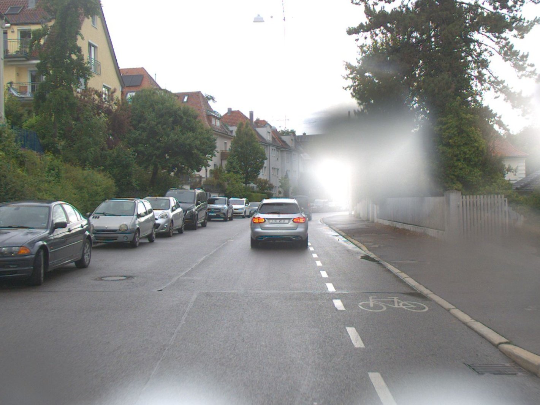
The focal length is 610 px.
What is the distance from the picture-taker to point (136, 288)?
35.3 ft

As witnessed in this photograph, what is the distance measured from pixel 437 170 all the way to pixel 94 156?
18.7m

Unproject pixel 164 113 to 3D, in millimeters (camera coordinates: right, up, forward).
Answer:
(-7383, 5928, 43194)

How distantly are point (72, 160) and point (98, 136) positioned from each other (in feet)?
7.50

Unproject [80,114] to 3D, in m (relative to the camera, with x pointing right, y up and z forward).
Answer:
(-9.87, 4.41, 32.46)

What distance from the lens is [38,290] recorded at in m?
10.5

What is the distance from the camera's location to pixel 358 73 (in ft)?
90.7

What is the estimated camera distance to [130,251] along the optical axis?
60.2 ft

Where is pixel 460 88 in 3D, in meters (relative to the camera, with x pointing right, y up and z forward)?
(8.02, 4.57, 25.48)

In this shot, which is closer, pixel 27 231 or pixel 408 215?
pixel 27 231

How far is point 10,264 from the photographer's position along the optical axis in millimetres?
10428

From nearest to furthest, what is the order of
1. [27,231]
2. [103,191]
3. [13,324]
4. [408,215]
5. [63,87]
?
[13,324]
[27,231]
[408,215]
[103,191]
[63,87]

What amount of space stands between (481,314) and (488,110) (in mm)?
21903

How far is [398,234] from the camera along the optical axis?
884 inches

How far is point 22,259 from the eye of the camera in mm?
10586

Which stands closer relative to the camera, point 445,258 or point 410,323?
point 410,323

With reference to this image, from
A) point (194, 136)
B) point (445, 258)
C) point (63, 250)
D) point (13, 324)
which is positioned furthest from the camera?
point (194, 136)

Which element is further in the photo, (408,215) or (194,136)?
(194,136)

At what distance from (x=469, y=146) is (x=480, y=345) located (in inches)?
633

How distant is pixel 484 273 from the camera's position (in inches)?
459

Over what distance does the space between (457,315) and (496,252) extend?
884cm

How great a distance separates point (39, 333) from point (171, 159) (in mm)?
36655

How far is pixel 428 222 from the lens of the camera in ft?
68.5
